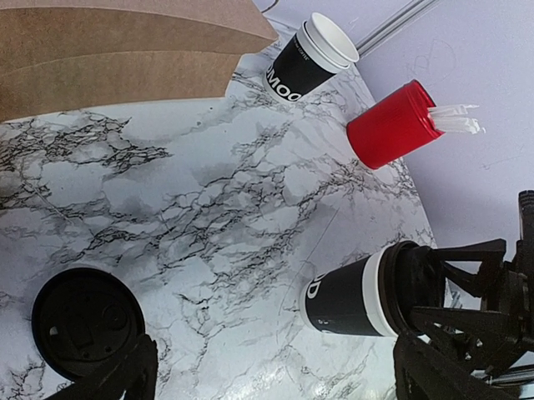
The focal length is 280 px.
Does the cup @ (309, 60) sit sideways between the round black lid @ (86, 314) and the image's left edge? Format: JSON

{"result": "no"}

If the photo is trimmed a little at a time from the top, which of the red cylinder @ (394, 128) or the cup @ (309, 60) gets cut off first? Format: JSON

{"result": "the cup"}

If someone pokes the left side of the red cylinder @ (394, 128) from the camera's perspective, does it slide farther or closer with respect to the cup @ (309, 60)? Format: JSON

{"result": "farther"}

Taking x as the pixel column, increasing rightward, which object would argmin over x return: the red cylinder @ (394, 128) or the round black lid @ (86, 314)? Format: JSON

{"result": "the round black lid"}

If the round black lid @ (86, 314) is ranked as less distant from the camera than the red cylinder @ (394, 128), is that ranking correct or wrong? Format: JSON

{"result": "correct"}

